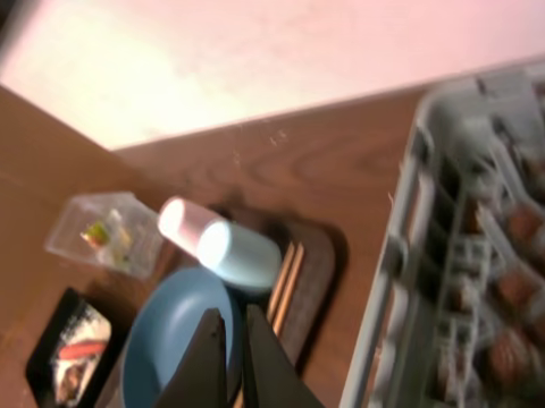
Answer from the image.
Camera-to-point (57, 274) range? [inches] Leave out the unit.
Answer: 36.5
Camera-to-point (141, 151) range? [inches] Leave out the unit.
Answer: 36.8
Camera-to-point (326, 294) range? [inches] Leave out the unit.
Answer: 15.6
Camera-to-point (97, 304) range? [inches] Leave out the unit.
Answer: 27.9
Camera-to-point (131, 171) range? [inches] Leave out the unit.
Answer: 36.2
